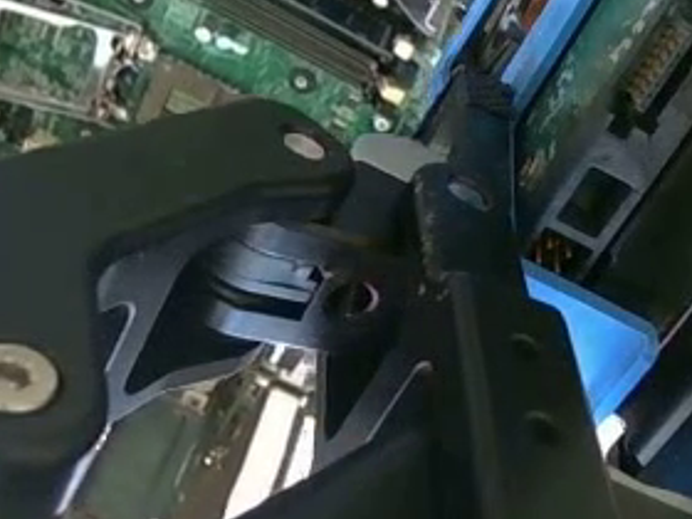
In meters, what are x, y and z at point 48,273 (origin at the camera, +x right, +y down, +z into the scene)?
(-0.024, 0.001, 0.084)

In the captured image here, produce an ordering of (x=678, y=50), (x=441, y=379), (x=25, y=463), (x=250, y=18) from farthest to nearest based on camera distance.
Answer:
(x=250, y=18) > (x=678, y=50) > (x=441, y=379) > (x=25, y=463)

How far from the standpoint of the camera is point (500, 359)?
0.089 meters

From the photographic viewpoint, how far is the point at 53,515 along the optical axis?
7.4cm

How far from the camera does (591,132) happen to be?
121 mm

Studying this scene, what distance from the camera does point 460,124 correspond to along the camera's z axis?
14.5 centimetres

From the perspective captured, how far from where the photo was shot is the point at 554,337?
0.095 meters

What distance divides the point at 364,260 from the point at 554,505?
0.044 m

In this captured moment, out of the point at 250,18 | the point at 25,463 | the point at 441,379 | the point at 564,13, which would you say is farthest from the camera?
the point at 250,18

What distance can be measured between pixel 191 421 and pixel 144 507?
0.060 meters

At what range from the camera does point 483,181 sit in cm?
12.5

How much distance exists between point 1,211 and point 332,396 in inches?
1.67

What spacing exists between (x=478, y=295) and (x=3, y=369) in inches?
1.71

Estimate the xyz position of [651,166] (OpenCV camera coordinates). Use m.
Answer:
(0.038, -0.012, 0.118)

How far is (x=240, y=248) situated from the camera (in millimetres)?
109

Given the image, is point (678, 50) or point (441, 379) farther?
point (678, 50)

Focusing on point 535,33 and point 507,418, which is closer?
point 507,418

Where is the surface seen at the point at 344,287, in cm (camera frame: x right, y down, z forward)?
(0.0, 0.3, 11.3)

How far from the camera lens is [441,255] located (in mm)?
107

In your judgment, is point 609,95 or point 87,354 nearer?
point 87,354

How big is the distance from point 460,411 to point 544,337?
0.016m

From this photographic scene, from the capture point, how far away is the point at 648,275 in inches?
4.89

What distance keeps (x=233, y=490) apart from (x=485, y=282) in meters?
0.390
